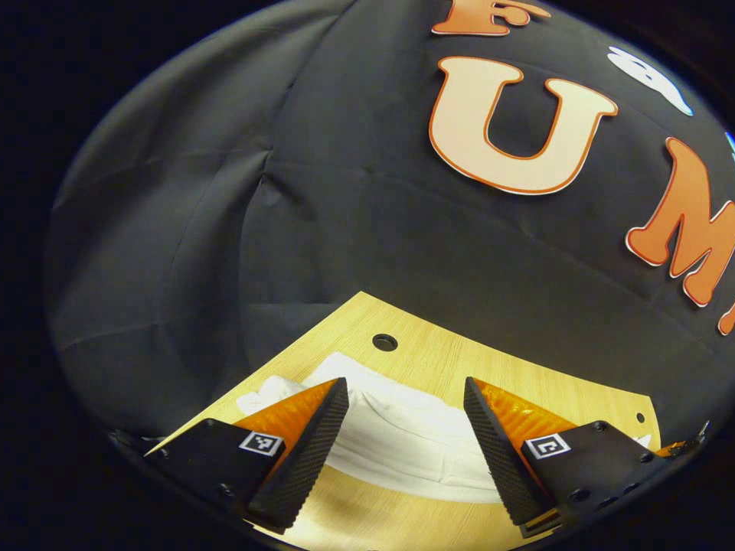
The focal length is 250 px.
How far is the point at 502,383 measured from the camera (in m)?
0.364

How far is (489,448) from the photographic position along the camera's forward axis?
71mm

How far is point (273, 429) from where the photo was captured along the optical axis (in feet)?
0.256

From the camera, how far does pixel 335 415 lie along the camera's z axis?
11.0 cm

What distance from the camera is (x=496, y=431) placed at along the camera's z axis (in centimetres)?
7.0

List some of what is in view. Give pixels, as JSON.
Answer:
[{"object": "table", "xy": [454, 360]}, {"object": "trousers", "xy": [400, 436]}]

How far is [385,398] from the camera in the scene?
309mm

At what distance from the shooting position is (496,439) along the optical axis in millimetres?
67
